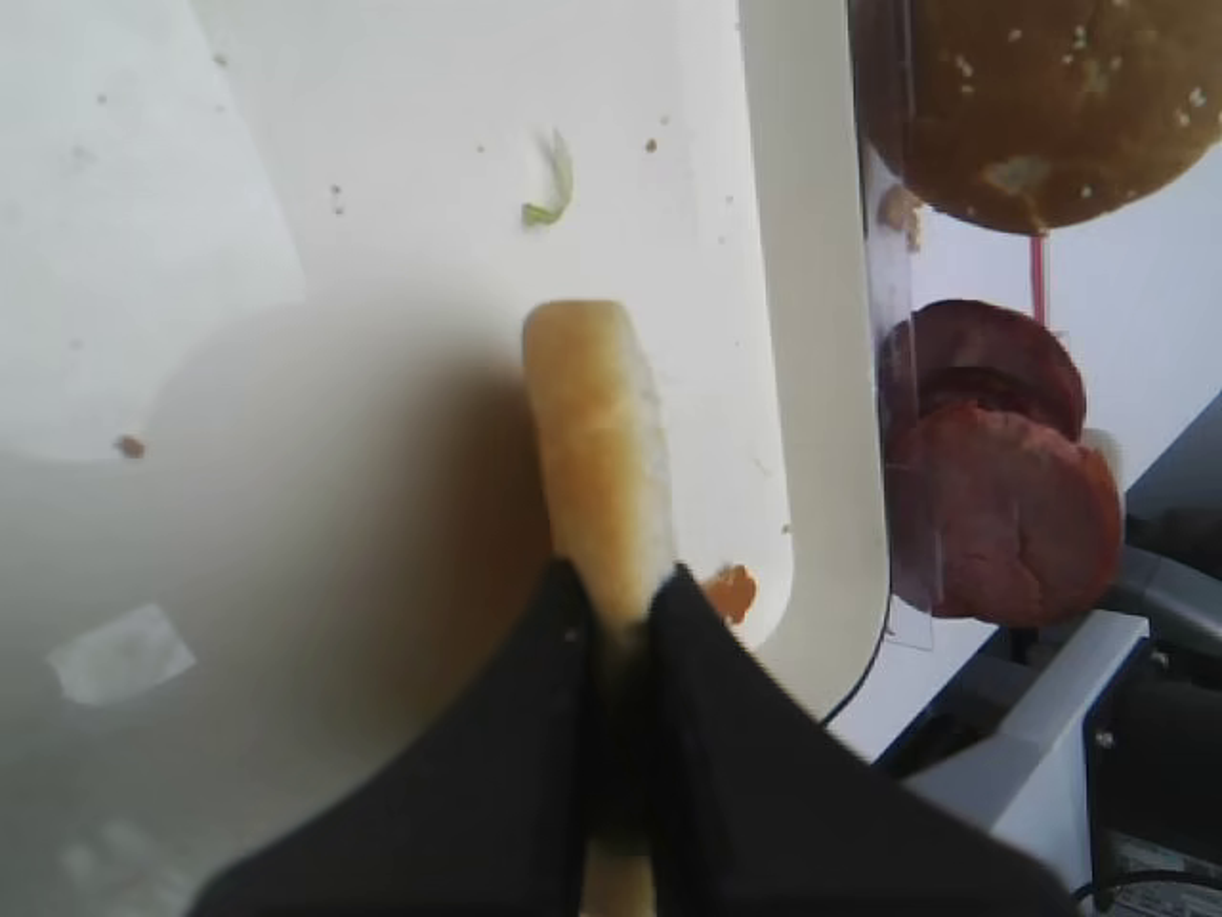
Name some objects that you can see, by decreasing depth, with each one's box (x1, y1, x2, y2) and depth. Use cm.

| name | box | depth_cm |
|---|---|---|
| red salami slice | [920, 367, 1079, 439] | 25.7 |
| green lettuce scrap | [521, 130, 573, 227] | 18.7 |
| white tray | [0, 0, 886, 917] | 14.2 |

